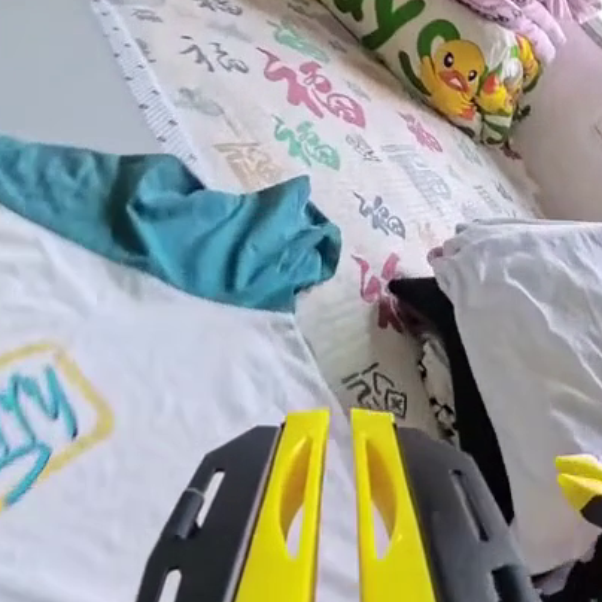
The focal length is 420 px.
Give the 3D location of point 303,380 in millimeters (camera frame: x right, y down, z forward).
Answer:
(2, 70, 365)

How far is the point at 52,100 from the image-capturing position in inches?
15.79

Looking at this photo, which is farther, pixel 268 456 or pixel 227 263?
pixel 227 263

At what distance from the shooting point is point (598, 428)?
344 millimetres

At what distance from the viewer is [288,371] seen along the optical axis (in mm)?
362

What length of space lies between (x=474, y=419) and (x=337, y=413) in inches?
6.28

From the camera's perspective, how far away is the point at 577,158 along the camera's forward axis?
1274 mm

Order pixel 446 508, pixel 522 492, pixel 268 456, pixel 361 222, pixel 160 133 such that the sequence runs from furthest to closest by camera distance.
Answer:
pixel 361 222
pixel 160 133
pixel 522 492
pixel 268 456
pixel 446 508

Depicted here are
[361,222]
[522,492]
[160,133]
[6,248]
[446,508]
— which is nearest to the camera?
[446,508]

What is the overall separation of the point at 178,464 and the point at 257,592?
8.94 inches

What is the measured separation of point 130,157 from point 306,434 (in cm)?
37.2

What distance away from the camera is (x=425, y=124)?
99.0 cm

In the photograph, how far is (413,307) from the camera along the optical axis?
49.2 cm

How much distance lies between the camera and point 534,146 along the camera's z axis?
137.4 centimetres

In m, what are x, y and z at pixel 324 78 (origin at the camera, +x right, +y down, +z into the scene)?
(0.037, -0.448, 0.796)

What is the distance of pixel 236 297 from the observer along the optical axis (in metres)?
0.37

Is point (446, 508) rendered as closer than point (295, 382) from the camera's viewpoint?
Yes

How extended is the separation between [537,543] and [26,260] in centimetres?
54.4

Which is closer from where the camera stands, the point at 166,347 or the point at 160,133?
the point at 166,347

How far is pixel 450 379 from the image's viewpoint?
0.45 meters

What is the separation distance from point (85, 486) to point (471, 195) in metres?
0.91

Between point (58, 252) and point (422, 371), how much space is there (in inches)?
15.68

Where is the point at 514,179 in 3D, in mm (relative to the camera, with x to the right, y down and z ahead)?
(677, -427, 1255)
